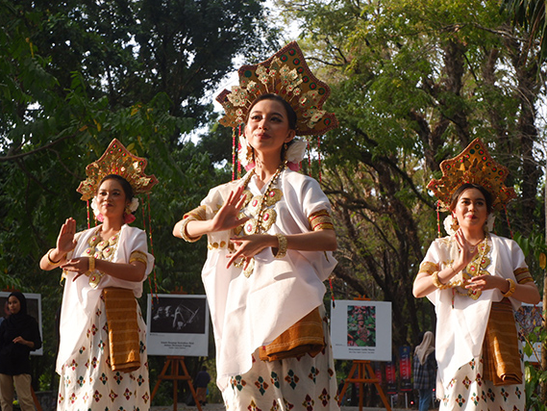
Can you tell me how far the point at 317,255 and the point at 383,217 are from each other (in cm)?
1483

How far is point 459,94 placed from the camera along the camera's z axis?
14.8m

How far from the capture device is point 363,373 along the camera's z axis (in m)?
9.40

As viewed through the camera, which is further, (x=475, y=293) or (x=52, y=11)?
(x=52, y=11)

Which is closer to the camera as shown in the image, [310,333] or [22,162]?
[310,333]

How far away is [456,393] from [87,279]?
2485mm

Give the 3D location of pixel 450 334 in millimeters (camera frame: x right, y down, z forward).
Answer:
(1075, 783, 4495)

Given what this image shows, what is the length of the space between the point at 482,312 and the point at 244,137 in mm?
1883

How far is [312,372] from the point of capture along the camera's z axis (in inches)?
113

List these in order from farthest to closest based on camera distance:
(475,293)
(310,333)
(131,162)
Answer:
(131,162)
(475,293)
(310,333)

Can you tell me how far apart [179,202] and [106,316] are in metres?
10.4

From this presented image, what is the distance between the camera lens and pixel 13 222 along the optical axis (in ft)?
38.5

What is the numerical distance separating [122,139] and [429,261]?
4.82 meters

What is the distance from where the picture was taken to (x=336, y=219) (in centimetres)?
2024

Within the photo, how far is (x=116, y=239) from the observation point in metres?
5.08

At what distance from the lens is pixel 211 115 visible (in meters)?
21.1

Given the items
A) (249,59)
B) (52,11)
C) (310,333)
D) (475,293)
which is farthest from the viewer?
(249,59)

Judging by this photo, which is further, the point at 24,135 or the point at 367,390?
the point at 367,390

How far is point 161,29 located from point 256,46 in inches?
99.7

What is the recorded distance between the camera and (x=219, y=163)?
75.4 feet

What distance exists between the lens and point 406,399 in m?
22.2

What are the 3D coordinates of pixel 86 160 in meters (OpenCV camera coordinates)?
(-2.13, -0.51, 8.48)

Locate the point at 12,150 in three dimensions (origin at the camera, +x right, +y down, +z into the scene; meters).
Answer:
(-3.05, -0.64, 8.72)
